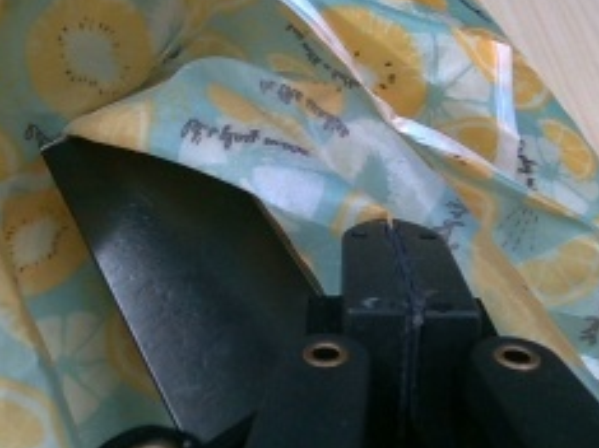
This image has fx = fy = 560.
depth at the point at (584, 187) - 208 millimetres
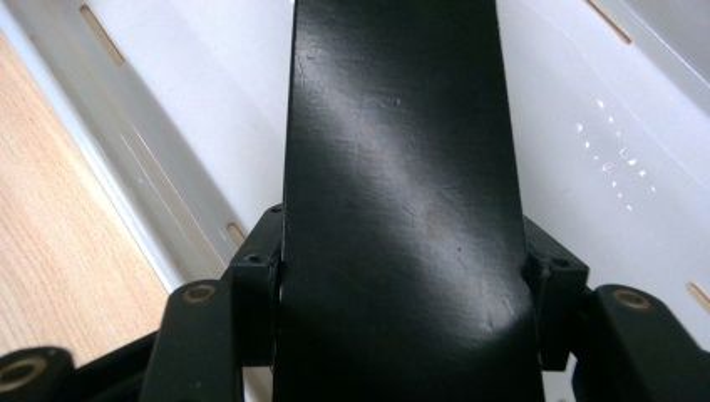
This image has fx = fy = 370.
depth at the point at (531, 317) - 73 millimetres
